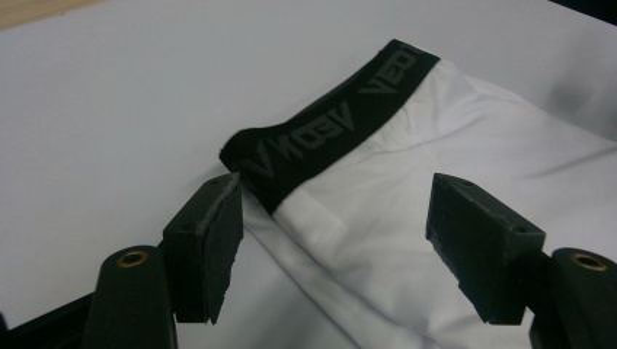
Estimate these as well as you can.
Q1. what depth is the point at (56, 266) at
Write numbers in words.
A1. one hundred thirty millimetres

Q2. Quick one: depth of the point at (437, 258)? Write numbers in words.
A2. one hundred forty-one millimetres

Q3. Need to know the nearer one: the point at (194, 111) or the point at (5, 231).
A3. the point at (5, 231)

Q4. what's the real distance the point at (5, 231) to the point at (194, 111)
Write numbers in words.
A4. one hundred five millimetres

